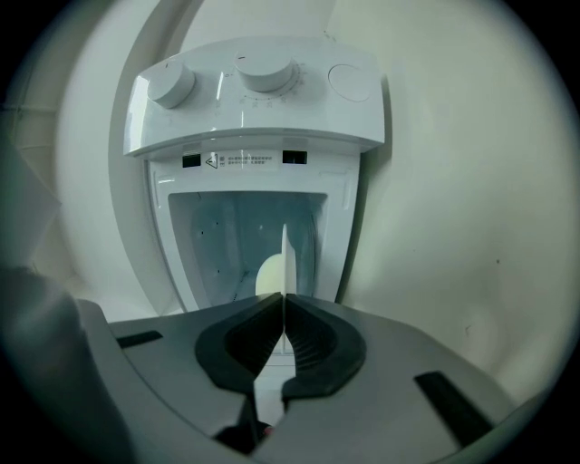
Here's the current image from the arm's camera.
Operator: Distance from the surface at (260,133) to the surface at (352,249)?
Robot: About 16.7 centimetres.
Operator: How far away from the viewer does the surface at (348,163) sit?
Robot: About 11.9 centimetres.
Operator: Which of the surface at (340,111) or the surface at (352,249) is the shorter distance from the camera?
Robot: The surface at (340,111).
Operator: Please report the distance between the lens and the surface at (390,306).
Robot: About 9.7 centimetres.
Operator: What depth would a depth sensor at the camera report for the surface at (254,178)?
Robot: About 12.1 centimetres.
Operator: distance camera the surface at (260,133)
Robot: About 8.7 centimetres.
